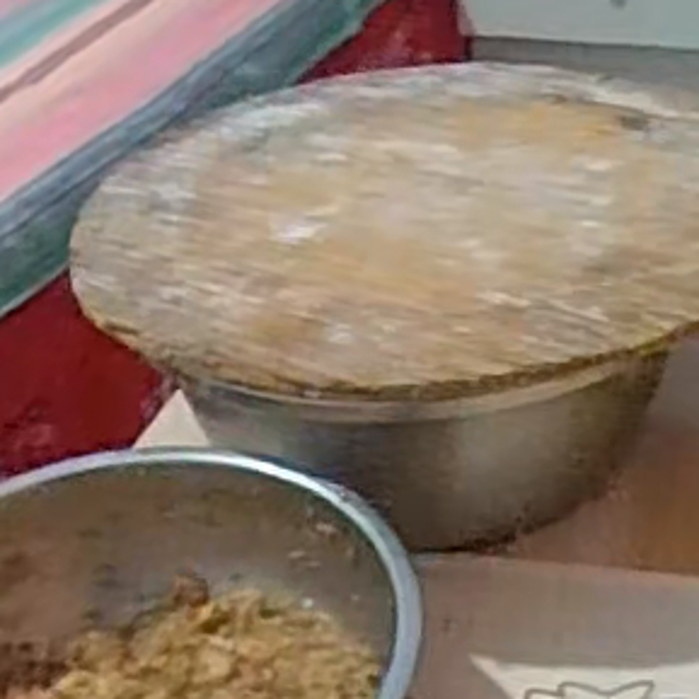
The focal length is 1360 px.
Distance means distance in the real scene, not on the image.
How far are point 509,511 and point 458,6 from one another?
1417 millimetres

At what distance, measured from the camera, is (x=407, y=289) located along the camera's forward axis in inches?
23.98

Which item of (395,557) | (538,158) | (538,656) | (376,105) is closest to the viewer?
(395,557)

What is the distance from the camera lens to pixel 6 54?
1453mm

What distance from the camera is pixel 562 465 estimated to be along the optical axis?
2.124 feet

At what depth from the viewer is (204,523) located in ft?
2.059

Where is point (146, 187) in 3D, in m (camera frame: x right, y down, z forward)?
(-0.108, -0.087, 0.739)

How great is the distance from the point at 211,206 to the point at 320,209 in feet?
0.192

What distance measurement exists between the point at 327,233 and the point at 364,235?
0.77 inches

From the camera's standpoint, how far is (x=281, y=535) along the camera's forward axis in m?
0.629

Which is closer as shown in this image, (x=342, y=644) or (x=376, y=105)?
(x=342, y=644)

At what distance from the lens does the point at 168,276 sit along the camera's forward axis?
25.43 inches

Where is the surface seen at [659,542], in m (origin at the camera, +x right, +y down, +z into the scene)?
(0.147, 0.092, 0.638)

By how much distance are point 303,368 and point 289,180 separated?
0.193 m

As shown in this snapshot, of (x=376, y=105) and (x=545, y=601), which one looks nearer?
(x=545, y=601)

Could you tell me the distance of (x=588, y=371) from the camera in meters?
0.555

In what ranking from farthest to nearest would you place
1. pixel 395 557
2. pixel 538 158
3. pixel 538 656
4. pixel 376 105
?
1. pixel 376 105
2. pixel 538 158
3. pixel 538 656
4. pixel 395 557

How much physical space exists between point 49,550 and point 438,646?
0.176 meters

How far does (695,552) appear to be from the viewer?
63.0 cm

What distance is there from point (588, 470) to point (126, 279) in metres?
0.238

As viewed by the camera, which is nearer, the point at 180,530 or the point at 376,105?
the point at 180,530

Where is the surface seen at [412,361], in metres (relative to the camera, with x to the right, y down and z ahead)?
(0.026, 0.005, 0.558)

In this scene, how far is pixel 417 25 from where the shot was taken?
188.1cm
